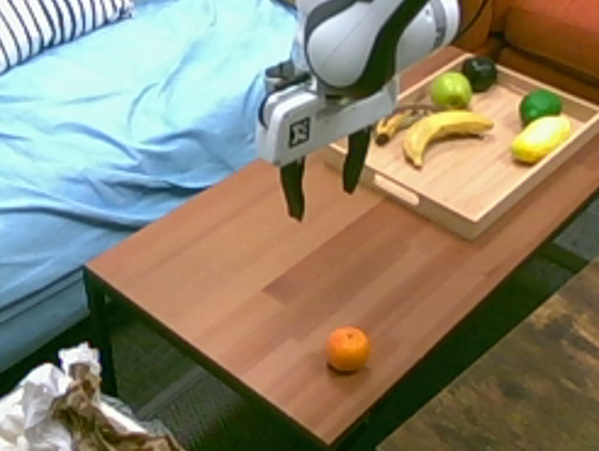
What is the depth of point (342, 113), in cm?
110.0
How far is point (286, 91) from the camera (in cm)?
104.4
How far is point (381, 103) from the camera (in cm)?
114.3
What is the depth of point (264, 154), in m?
1.063
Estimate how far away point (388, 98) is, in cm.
114.9
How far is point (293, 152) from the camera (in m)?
1.069
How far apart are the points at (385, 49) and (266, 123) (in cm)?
20.6
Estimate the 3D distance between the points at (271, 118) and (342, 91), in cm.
14.0
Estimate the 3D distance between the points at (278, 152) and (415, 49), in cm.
20.4
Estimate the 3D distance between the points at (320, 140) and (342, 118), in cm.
3.8
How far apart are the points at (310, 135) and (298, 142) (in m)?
0.019
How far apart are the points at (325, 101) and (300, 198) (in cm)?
12.6
